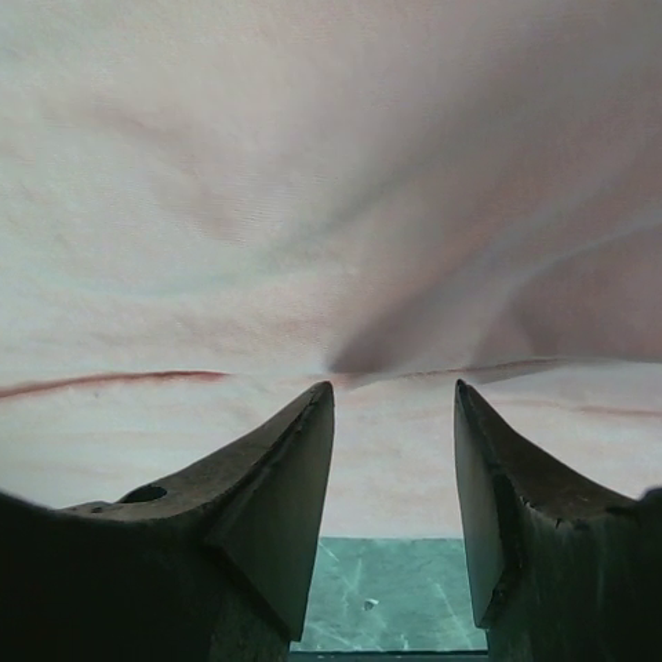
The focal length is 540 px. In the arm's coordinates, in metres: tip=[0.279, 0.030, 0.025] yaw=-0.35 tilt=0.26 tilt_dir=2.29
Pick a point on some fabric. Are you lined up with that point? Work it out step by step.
Fabric: pixel (567, 206)
Where the gripper would land: (404, 357)
Gap right in the image ≈ 0.037 m
Gap up in the image ≈ 0.055 m
Image right, in the arm's axes = (cos(yaw), sin(yaw)) = (cos(-0.35), sin(-0.35)) = (0.939, -0.343)
Image up, in the arm's axes = (-sin(yaw), cos(yaw)) = (0.343, 0.939)
Move = gap right × image right + gap up × image up = 0.037 × (0.939, -0.343) + 0.055 × (0.343, 0.939) = (0.054, 0.039) m
Target = tip + move = (0.279, 0.030) + (0.054, 0.039) = (0.333, 0.069) m
Distance to move = √(0.054² + 0.039²) = 0.067 m
Lined up (within 0.02 m)? 0.067 ≥ 0.02, so no
